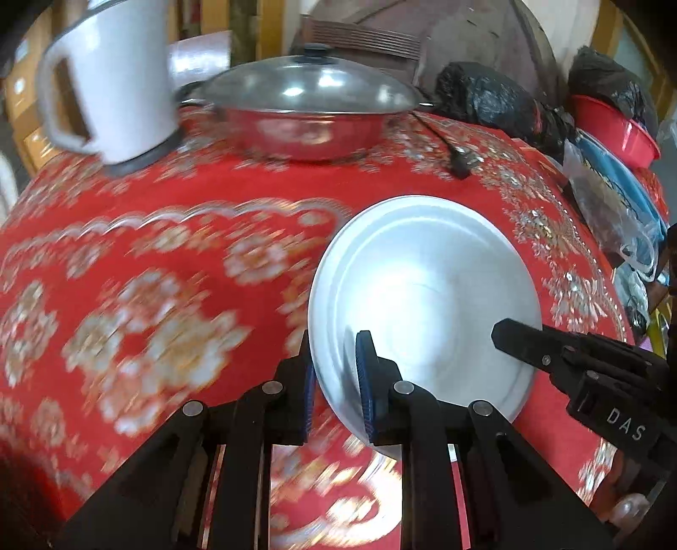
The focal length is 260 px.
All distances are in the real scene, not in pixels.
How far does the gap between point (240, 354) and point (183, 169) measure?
0.762ft

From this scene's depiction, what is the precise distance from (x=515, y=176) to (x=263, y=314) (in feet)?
1.440

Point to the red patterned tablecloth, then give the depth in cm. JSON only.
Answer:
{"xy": [169, 262], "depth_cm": 18.6}

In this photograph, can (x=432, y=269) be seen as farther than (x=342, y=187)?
No

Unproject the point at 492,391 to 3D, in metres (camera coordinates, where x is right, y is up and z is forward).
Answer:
(0.090, -0.065, 0.119)

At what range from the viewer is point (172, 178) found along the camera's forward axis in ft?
0.792

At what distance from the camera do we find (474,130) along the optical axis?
420 millimetres

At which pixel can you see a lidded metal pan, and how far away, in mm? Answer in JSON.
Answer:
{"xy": [313, 114], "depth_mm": 185}

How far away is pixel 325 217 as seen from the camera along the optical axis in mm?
229

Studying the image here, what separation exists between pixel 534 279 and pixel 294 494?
29.6 cm

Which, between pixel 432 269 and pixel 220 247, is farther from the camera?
pixel 220 247

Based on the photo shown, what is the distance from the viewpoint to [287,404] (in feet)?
0.246

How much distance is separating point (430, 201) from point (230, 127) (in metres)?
0.219

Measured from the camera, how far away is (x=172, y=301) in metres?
0.169

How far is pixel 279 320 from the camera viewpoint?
6.84 inches

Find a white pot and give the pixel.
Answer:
[110, 81]

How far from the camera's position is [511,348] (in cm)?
11.8

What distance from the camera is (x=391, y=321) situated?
0.149 metres

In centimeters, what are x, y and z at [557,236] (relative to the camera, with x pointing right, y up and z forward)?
(32.7, 6.0, 27.7)

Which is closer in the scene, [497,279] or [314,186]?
[497,279]

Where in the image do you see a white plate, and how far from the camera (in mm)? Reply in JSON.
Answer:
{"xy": [423, 296], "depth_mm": 157}
